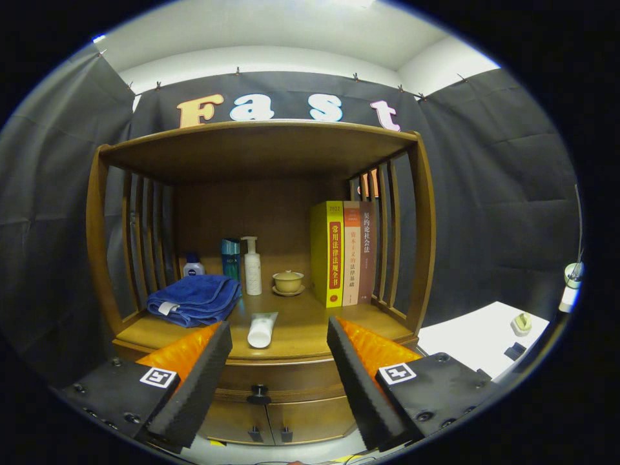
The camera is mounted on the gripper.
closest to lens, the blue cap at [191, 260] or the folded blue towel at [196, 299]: the folded blue towel
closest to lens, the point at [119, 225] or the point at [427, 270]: the point at [427, 270]
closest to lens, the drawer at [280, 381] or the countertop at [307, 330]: the drawer
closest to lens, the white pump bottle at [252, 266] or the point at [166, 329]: the point at [166, 329]
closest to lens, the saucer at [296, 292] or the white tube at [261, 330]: the white tube
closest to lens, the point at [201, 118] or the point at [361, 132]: the point at [361, 132]
